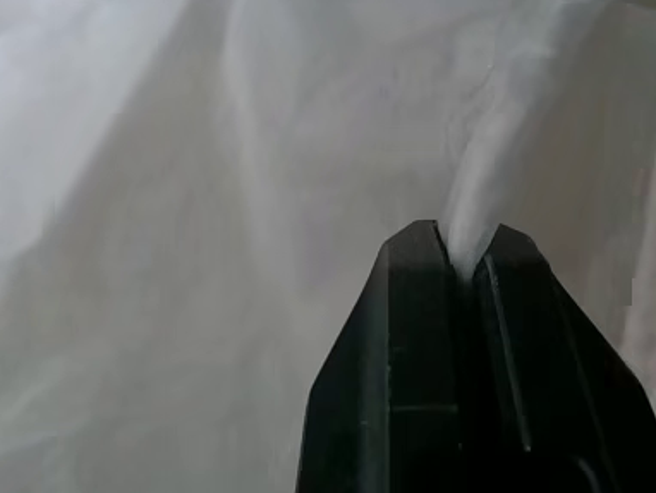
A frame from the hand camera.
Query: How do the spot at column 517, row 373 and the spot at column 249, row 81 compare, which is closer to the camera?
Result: spot at column 517, row 373
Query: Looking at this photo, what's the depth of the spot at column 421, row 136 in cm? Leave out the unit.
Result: 11.9
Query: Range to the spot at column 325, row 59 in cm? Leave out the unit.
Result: 13.9
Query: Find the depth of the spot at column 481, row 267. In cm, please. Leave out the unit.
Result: 7.4
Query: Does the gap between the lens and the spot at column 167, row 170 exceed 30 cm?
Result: No
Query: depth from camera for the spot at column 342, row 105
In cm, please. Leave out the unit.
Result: 13.1
